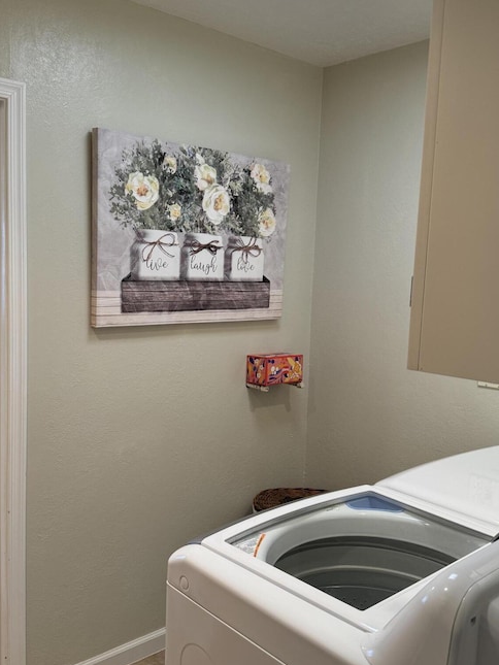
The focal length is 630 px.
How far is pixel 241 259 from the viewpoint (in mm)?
2514

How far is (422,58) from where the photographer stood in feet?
7.88

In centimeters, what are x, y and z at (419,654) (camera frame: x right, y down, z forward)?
(24, 45, 90)

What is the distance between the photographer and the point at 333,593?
1.52 metres

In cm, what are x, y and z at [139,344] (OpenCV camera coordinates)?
(-40, 5, 230)

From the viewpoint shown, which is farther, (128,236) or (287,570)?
(128,236)

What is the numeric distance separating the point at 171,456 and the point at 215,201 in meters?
0.99

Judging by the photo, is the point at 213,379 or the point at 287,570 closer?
the point at 287,570

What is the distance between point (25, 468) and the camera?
2045 millimetres

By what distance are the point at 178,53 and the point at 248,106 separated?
368mm

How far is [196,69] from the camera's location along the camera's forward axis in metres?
2.34

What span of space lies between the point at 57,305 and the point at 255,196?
0.92 meters

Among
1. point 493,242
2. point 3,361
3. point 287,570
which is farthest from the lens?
point 3,361

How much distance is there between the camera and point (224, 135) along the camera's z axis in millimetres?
2446

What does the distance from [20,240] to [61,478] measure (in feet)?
2.67

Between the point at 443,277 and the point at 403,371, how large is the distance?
1746 millimetres

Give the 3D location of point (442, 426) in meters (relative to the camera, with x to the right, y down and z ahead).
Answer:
(0.73, 0.36, 2.43)

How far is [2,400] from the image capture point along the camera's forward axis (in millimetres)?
1999

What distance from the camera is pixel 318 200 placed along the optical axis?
9.30ft

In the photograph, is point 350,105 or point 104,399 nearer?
point 104,399

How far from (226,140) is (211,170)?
0.55 ft

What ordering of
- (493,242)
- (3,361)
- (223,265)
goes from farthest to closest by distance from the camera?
(223,265) > (3,361) > (493,242)

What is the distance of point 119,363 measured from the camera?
7.37ft
